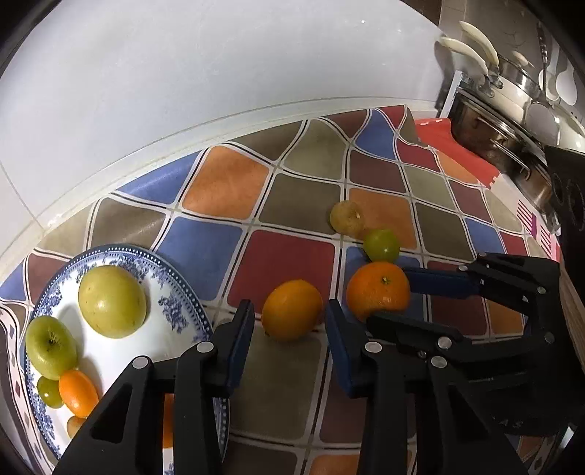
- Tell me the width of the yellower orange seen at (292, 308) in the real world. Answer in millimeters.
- 38 mm
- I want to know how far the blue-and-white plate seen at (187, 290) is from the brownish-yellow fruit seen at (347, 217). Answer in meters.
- 0.127 m
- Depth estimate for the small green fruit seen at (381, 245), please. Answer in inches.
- 6.0 in
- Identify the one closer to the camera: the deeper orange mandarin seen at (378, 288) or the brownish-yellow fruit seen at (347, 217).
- the deeper orange mandarin
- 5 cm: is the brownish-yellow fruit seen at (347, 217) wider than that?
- no
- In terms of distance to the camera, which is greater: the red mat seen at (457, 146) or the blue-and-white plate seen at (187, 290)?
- the red mat
